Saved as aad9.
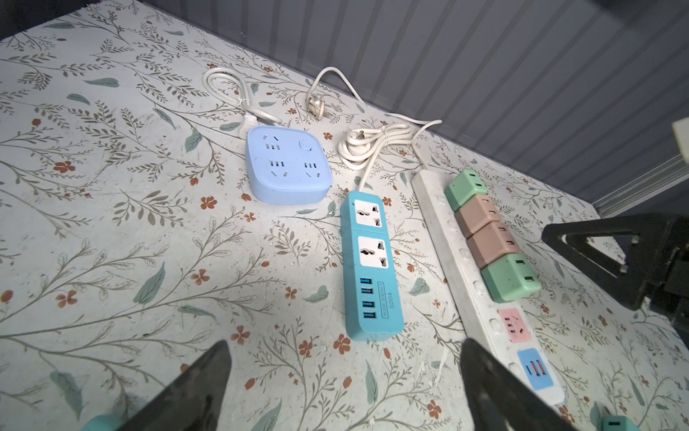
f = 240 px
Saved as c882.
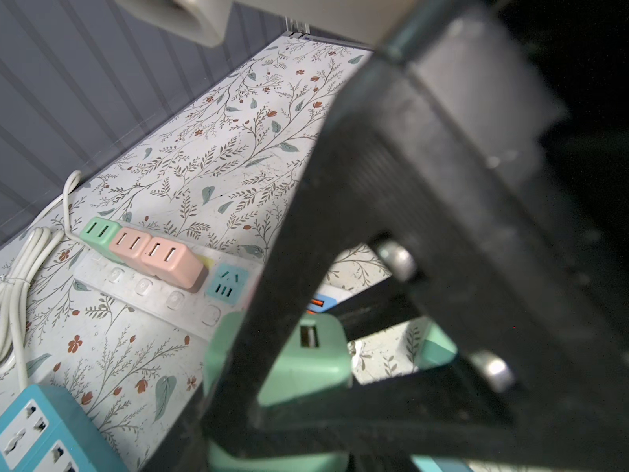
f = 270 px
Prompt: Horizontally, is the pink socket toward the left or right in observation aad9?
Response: Right.

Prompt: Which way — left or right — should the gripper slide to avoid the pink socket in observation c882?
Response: Right.

